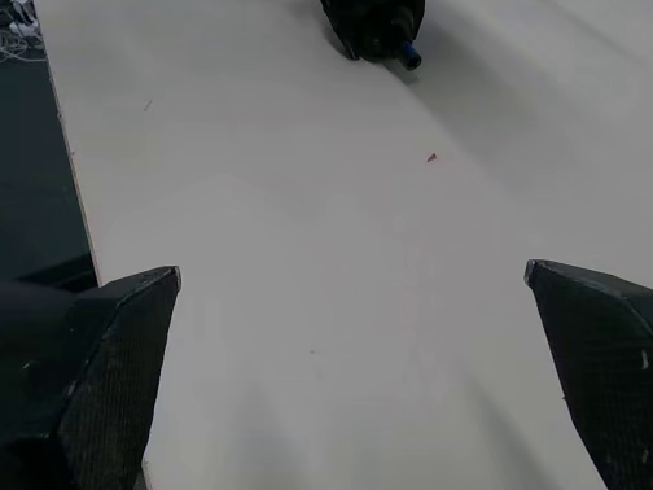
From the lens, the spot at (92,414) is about 6.2 cm away.
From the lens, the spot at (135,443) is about 7.6 cm away.
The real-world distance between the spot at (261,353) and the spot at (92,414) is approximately 13.1 cm.
